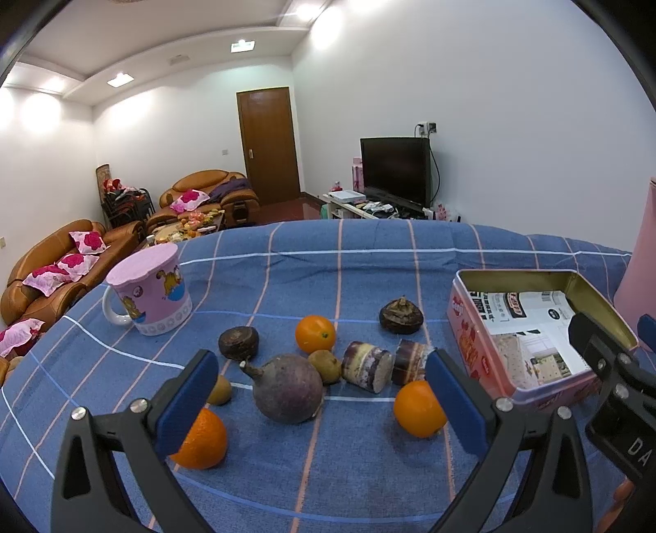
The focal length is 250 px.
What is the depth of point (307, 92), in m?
3.001
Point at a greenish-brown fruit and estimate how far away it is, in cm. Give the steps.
Pixel: (322, 359)
Edges: (317, 350), (337, 382)
Apparent size = sqrt((337 - 317)^2 + (382 - 350)^2) = 38 px
Physical size: about 2.9 cm
Depth = focal length * physical size / apparent size = 250 * 2.9 / 38 = 19.1 cm
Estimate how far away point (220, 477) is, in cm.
11.8
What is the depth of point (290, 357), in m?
0.161
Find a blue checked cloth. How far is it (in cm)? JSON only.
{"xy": [347, 470], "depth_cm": 12.3}
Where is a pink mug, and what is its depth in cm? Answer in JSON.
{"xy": [149, 283], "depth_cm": 22.6}
